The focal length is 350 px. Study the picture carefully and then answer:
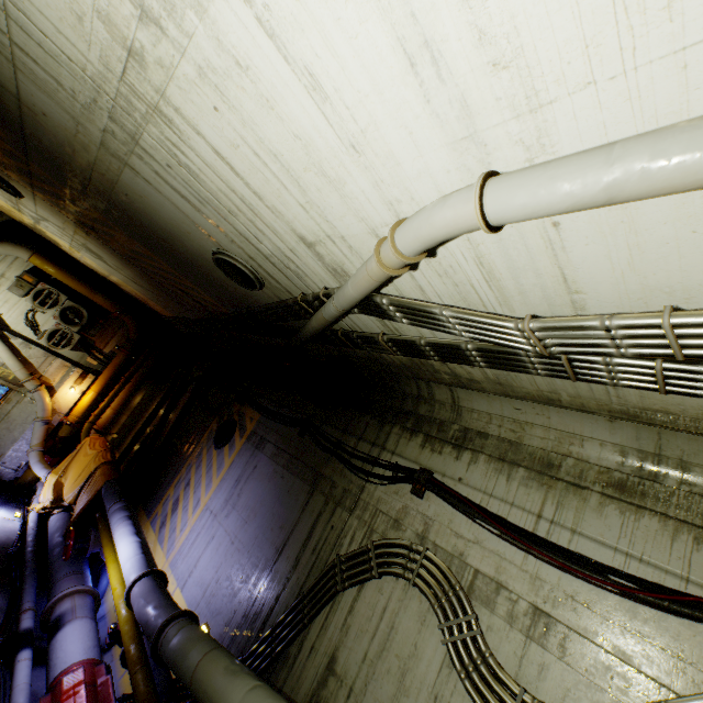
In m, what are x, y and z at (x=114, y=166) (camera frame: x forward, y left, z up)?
(4.21, 2.84, 2.22)

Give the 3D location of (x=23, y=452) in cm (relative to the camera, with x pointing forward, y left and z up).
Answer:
(1161, 1083, -332)

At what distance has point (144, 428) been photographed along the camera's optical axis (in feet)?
41.4

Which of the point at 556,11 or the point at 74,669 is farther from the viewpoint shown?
the point at 74,669

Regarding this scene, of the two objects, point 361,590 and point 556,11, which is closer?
point 556,11

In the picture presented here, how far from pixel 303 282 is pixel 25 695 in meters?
7.50

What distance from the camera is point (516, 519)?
4.02 meters

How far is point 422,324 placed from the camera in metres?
3.58

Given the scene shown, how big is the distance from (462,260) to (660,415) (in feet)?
7.77

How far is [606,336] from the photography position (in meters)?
2.39

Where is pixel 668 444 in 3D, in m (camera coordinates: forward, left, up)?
(3.40, -3.06, -0.90)

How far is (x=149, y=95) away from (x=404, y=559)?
547 centimetres

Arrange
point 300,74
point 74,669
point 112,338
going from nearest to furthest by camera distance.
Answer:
point 300,74, point 74,669, point 112,338

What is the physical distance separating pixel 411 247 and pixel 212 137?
6.25 ft

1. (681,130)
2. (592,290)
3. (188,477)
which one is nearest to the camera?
(681,130)

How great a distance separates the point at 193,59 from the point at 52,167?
474cm

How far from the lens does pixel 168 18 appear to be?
2.08m

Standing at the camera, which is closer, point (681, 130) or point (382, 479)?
point (681, 130)

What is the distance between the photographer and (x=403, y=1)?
1467 mm

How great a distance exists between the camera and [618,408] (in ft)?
11.1

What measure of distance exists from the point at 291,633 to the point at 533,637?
3.18 metres

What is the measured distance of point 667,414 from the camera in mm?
3102

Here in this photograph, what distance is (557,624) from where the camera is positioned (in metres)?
3.33
